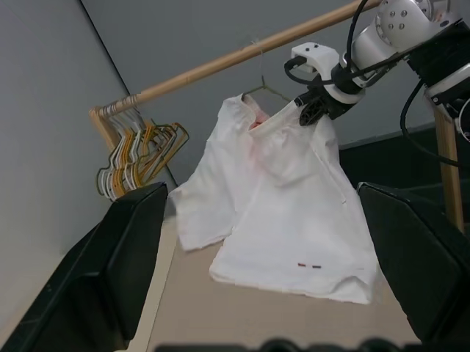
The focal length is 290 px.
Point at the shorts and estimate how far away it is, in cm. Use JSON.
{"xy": [286, 199], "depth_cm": 49.3}
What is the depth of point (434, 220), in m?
0.07
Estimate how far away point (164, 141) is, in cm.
77.5
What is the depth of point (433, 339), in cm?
6.4
